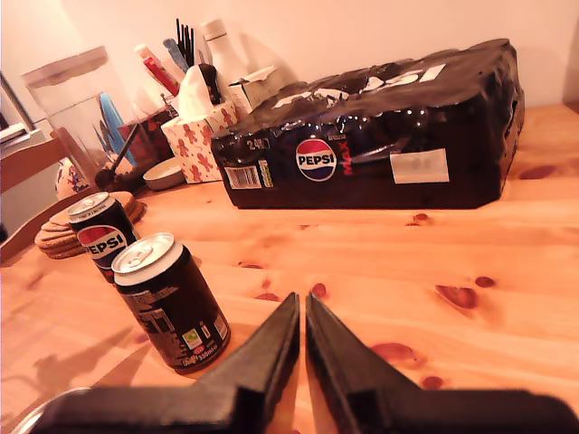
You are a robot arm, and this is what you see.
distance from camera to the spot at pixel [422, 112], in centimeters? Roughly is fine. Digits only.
42
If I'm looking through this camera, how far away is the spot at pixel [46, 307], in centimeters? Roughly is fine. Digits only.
57
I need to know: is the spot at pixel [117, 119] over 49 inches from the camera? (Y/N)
N
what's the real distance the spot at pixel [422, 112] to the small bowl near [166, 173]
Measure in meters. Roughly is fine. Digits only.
0.65
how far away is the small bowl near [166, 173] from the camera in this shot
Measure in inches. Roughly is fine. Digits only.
36
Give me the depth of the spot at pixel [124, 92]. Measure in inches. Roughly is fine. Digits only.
36
